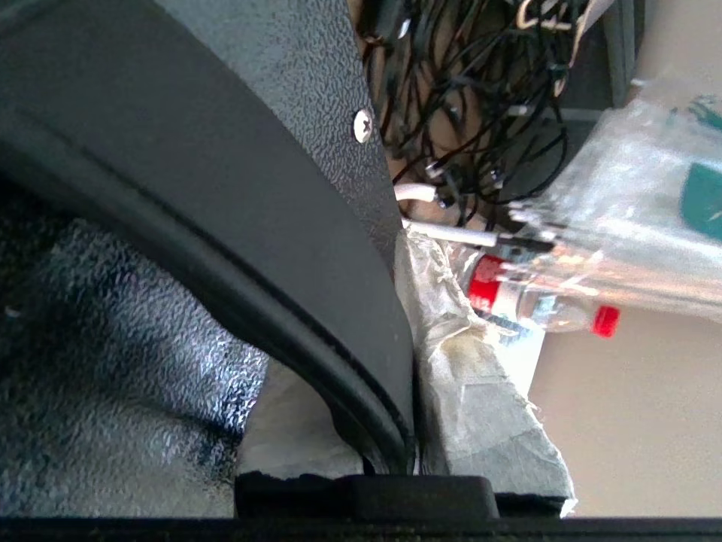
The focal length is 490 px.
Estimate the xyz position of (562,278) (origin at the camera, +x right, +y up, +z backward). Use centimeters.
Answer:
(17.5, -0.7, -43.5)

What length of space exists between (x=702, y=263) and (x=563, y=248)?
113 millimetres

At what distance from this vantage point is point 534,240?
0.401 m

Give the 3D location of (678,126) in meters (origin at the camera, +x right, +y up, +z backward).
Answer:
(0.251, 0.114, -0.397)

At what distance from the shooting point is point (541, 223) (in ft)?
1.311

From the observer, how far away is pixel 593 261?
1.350ft

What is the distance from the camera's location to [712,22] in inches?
23.12

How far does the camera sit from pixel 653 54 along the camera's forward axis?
0.611 metres

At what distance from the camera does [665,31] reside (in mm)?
609

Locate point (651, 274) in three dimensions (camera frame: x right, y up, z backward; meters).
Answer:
(0.243, -0.003, -0.419)

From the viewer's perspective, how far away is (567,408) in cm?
57.7

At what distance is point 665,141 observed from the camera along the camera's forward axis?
393 mm

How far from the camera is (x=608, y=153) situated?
1.280 ft

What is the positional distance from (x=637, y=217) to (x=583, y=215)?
0.042m
